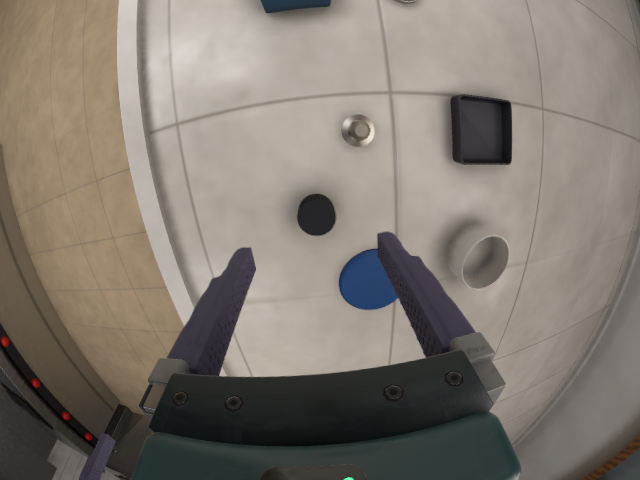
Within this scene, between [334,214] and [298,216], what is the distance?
4.6 cm

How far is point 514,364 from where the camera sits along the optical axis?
1.836 feet

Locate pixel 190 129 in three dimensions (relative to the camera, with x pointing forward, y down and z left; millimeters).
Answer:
(313, -155, 182)

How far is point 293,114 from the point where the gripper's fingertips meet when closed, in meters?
0.227

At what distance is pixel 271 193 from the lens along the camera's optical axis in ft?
1.166

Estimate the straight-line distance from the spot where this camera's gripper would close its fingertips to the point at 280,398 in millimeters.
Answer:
120

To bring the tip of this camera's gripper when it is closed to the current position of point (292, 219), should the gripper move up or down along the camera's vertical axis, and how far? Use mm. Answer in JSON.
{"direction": "up", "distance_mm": 37}

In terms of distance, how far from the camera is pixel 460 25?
0.255 m

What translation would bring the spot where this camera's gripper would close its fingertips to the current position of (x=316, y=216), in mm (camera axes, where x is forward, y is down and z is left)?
(167, -38, 1)

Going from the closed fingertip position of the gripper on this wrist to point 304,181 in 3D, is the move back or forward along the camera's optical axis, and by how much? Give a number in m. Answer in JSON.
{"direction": "forward", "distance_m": 0.182}

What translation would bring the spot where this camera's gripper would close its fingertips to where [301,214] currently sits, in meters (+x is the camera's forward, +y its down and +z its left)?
(0.165, -0.040, 0.021)

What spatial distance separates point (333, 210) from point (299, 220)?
46mm

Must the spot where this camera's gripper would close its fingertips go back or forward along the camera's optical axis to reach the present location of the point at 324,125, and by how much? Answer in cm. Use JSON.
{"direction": "forward", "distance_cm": 15.3}

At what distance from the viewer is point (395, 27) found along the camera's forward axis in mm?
264

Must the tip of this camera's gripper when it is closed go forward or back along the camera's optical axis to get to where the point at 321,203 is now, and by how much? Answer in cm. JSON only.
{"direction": "forward", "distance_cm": 16.0}

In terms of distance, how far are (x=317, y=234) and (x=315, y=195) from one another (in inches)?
2.06

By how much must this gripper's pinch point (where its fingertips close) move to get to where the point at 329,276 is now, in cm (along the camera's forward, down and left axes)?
(24.2, 5.0, -1.8)

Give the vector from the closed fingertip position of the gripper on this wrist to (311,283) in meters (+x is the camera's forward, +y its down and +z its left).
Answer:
(0.246, 0.062, 0.010)

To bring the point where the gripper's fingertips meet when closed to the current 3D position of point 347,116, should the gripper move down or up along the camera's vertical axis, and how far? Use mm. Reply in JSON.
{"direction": "up", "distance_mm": 170}

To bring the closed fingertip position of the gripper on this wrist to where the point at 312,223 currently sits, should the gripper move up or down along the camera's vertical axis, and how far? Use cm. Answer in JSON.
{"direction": "up", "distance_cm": 2.9}
